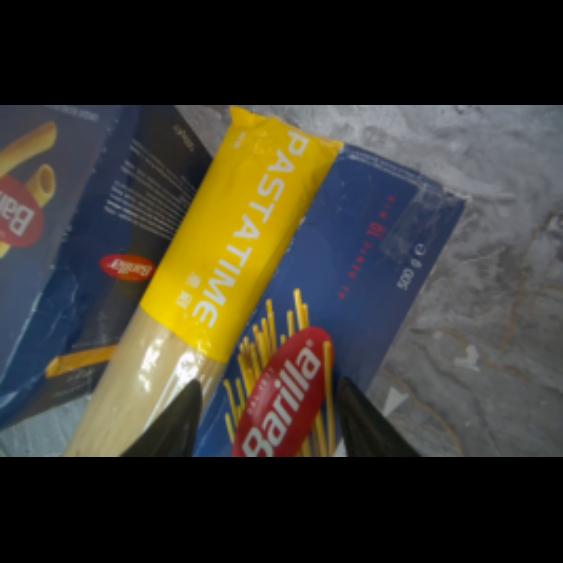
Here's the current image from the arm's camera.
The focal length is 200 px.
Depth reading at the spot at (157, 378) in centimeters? Approximately 12.4 cm
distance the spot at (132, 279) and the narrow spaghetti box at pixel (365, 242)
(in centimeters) Approximately 14.3 cm
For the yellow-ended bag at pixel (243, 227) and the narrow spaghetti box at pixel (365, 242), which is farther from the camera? The yellow-ended bag
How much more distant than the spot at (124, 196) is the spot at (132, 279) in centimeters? Approximately 2.1 cm
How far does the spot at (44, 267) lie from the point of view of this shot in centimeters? Approximately 10.0 cm
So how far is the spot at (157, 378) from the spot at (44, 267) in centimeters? Approximately 8.2 cm
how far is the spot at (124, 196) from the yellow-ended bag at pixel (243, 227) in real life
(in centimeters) Approximately 6.7 cm
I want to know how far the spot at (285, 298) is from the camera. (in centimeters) Approximately 10.5 cm
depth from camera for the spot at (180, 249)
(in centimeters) Approximately 13.4 cm
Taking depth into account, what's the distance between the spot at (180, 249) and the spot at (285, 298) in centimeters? Approximately 8.0 cm
